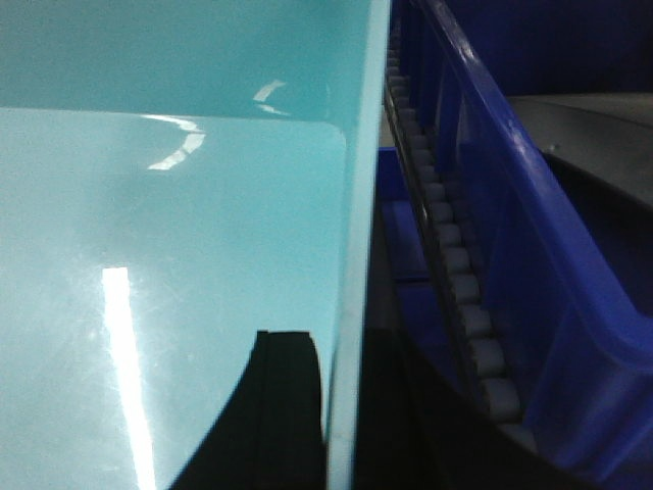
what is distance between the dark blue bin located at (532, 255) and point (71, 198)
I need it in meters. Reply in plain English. About 0.258 metres.
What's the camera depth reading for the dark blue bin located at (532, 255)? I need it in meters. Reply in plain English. 0.316 metres, roughly.
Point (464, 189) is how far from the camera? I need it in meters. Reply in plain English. About 0.483 metres.
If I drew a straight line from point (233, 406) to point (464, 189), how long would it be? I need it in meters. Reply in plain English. Around 0.432 metres.
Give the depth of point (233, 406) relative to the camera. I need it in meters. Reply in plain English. It's roughly 0.083 metres from the lens.
